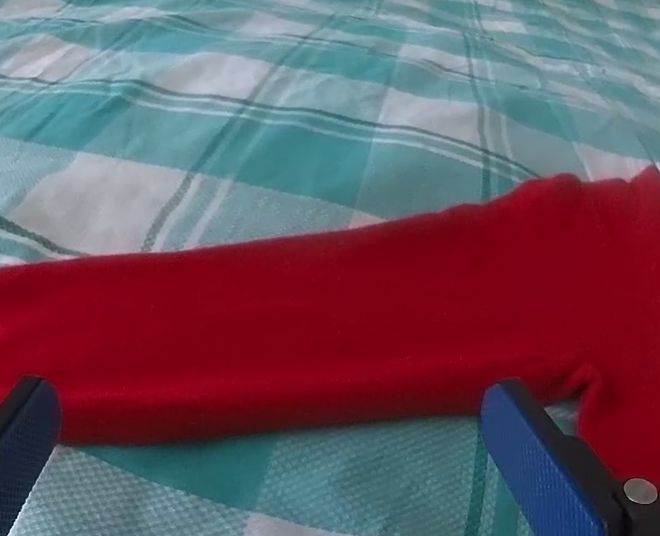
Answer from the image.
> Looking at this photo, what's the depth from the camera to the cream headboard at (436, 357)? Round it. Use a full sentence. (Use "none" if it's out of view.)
none
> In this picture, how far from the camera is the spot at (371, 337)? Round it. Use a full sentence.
From the lens, the spot at (371, 337) is about 21 cm away.
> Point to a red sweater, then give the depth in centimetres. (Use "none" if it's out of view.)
(358, 323), 22 cm
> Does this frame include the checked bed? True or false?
true
